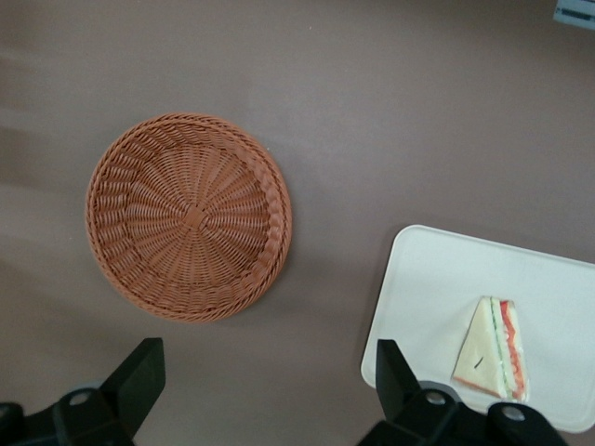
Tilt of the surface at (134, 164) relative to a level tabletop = 55°
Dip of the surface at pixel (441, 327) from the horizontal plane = 0°
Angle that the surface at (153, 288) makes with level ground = 47°
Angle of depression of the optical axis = 84°
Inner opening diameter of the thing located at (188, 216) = 0.275 m
